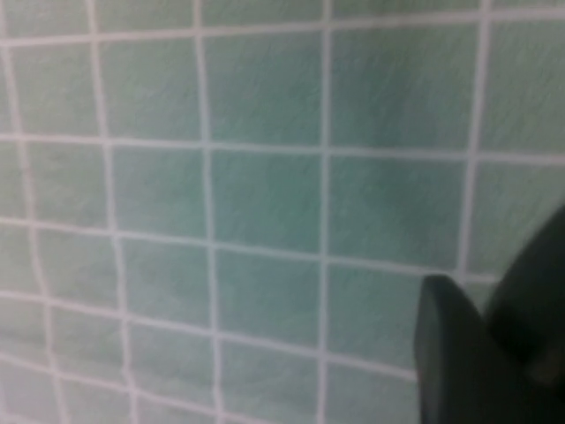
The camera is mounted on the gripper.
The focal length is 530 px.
what is distance of the spot at (318, 339) to the camera
Use cm. Round it. Spell it out.
=> twenty-three centimetres
Tell me the distance between the camera and the spot at (61, 88). Use cm. Round it. Spell it out.
=> twenty-five centimetres
The spot at (543, 117) — depth? Use cm. Round it. Spell it out.
=> seventeen centimetres
